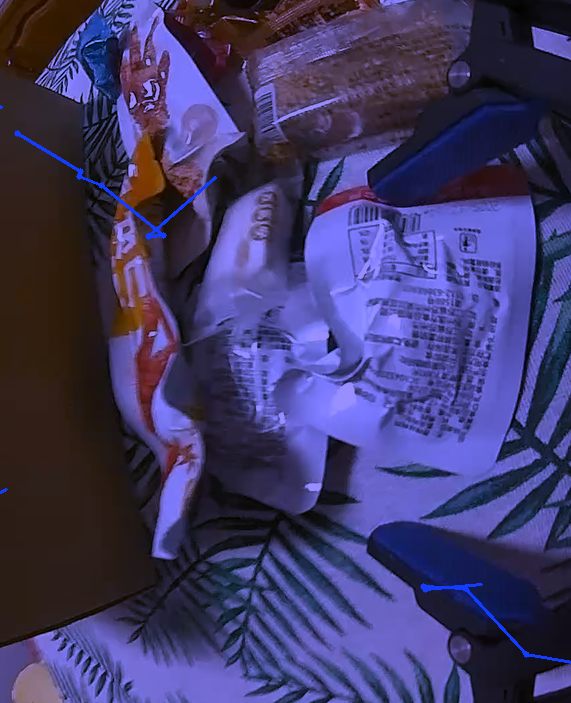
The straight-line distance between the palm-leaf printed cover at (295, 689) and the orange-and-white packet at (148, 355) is 145 millimeters.
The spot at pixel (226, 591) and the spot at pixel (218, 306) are 113 millimeters apart.
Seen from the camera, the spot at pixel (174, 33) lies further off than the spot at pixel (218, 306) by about 30 millimeters.
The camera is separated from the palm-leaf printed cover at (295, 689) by 124 millimeters.
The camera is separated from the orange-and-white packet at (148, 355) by 128 millimeters.
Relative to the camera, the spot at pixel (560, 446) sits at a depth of 91 millimeters.
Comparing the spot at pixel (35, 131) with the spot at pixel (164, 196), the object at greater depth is the spot at pixel (35, 131).
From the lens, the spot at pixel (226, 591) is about 144 millimeters away.
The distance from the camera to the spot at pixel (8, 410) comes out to 129 millimeters.
